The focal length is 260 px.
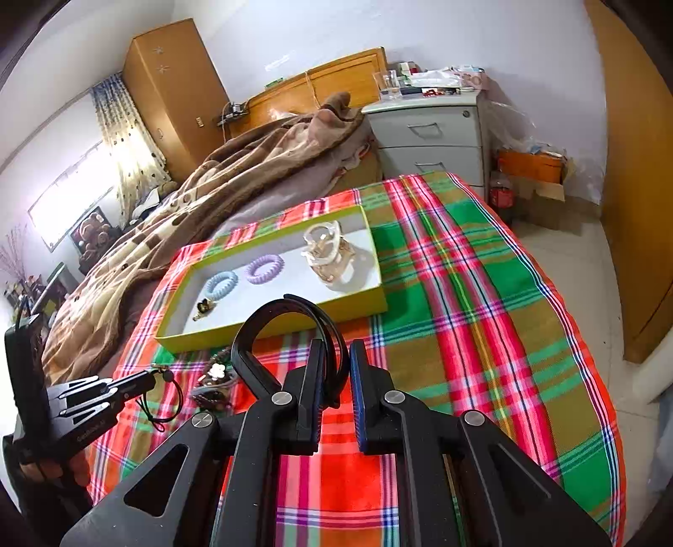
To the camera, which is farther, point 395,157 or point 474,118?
point 395,157

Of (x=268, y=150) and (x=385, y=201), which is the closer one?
(x=385, y=201)

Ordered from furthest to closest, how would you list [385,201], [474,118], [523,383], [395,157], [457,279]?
[395,157] → [474,118] → [385,201] → [457,279] → [523,383]

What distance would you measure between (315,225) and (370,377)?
0.820 feet

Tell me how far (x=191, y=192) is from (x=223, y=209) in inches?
23.26

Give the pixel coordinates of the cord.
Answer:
[166,404]

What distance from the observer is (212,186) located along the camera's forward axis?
101.7 centimetres

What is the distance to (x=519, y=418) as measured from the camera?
123mm

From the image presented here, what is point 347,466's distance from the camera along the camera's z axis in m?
0.144

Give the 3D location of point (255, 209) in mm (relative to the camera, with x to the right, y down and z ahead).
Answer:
(-209, -192, 639)

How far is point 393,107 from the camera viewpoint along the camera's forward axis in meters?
0.700

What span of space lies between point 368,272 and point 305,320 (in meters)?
0.087

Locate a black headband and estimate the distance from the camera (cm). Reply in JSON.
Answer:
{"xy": [261, 324], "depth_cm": 13.7}

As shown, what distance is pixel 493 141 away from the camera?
780 mm

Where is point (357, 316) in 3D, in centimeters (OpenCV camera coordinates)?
(2.0, 3.1, 23.1)

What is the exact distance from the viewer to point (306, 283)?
29.0cm

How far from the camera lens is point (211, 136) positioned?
169.0 centimetres

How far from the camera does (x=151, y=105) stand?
1.403 metres

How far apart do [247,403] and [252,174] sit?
0.668 m
